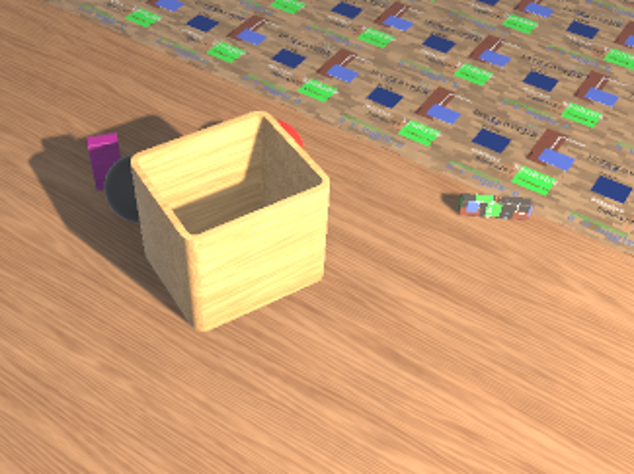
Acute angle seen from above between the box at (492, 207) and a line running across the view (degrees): 4
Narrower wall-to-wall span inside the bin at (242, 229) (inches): 4
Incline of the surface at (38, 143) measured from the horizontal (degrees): 0
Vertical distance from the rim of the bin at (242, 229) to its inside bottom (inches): 4
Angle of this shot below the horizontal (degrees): 46
